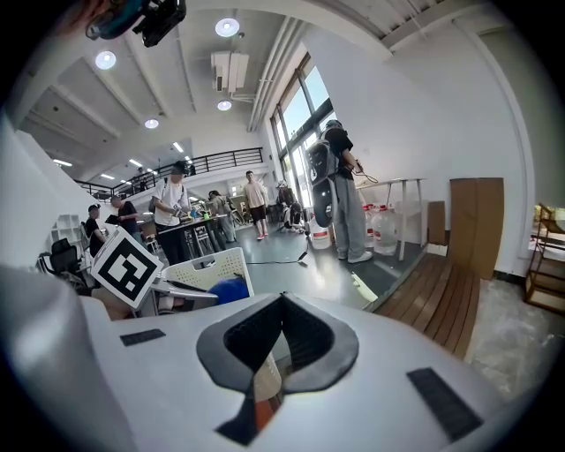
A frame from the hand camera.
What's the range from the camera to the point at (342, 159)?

1.070 metres.

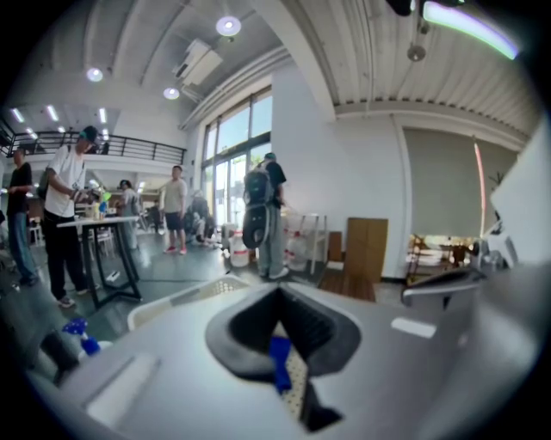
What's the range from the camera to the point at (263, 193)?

1.289 metres.

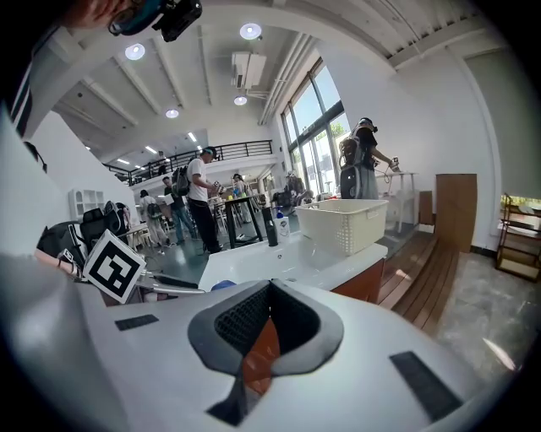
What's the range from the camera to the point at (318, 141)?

3.478 metres.

